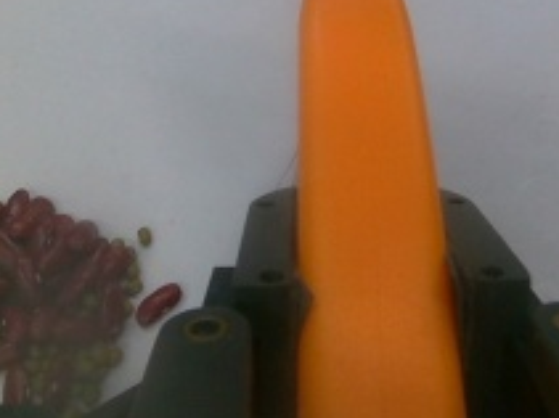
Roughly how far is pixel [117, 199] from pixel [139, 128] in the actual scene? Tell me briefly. Pixel [117, 199] and pixel [139, 128] sit about 0.028 m from each other.
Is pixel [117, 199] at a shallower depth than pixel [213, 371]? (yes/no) No
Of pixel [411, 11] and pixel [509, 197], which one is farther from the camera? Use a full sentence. Measured from the camera, the farther of pixel [509, 197] and pixel [411, 11] is pixel [411, 11].
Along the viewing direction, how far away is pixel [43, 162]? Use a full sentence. The distance from the camera to pixel [43, 162] comes out to 0.192 m.
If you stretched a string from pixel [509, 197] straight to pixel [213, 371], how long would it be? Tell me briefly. Straight-line distance, pixel [509, 197] to pixel [213, 371]: 0.139 m.
